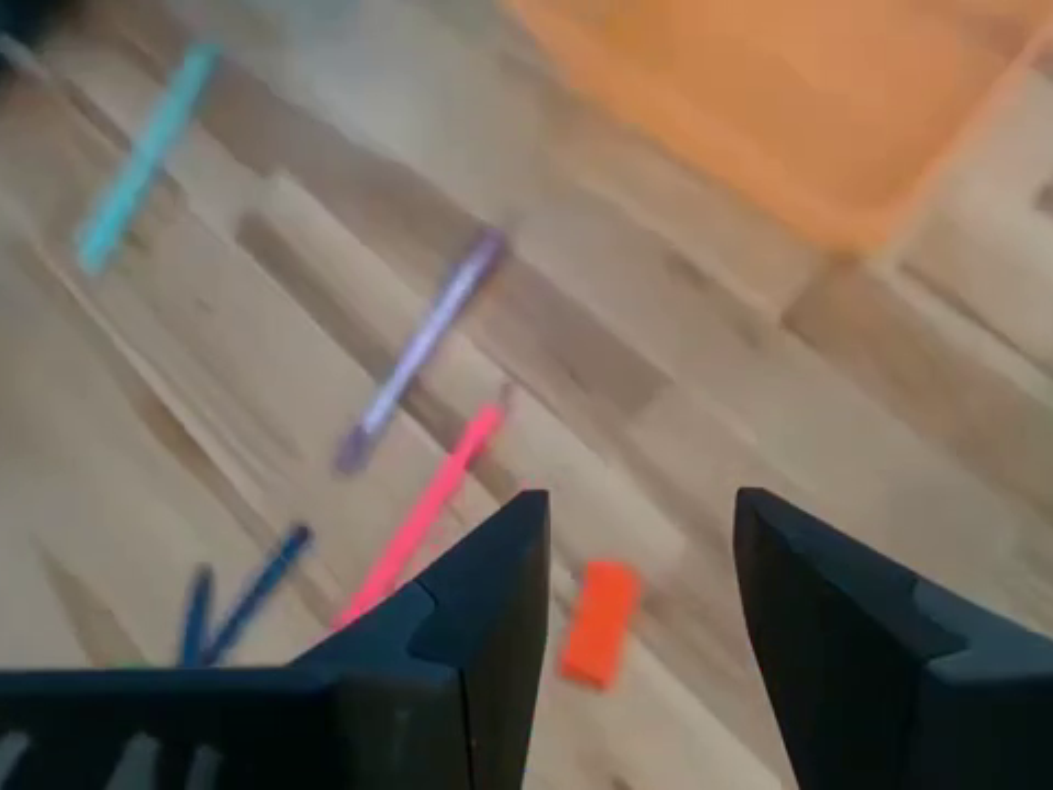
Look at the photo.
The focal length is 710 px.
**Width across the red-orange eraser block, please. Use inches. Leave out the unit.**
0.9

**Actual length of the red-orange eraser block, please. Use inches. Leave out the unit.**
1.9

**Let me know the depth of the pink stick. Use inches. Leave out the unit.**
12.5

